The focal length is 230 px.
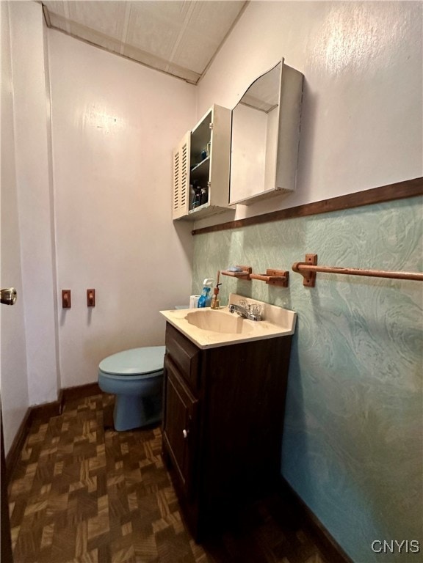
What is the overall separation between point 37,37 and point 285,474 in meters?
2.75

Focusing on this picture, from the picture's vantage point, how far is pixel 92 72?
158 centimetres

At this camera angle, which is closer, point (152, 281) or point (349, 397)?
point (349, 397)

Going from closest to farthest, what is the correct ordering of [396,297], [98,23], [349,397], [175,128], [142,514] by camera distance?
[396,297] → [349,397] → [142,514] → [98,23] → [175,128]

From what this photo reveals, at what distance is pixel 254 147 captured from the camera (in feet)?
4.10

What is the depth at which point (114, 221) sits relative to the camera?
5.72 feet

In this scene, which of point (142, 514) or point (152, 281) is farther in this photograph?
point (152, 281)

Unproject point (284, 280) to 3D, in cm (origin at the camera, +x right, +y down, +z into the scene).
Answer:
(34, -1, 106)

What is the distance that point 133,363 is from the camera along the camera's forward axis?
1450mm

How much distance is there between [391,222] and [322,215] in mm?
251

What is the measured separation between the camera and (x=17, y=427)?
1278 mm

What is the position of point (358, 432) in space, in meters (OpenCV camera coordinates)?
(0.51, 0.52, 0.78)

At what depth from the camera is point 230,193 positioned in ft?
4.58

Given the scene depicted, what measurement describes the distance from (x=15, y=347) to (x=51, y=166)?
1162 mm

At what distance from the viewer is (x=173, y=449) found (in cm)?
108

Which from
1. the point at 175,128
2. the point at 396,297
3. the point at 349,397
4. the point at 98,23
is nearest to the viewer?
the point at 396,297

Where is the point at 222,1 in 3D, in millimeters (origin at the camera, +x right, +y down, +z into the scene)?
(64, -1585, 1273)

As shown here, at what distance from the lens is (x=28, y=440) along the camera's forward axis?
134cm

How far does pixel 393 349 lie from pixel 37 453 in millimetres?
1793

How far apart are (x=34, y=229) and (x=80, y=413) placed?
51.0 inches

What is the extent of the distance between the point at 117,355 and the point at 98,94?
6.09ft

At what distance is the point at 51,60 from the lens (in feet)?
4.84

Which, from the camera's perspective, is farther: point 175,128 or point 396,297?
point 175,128
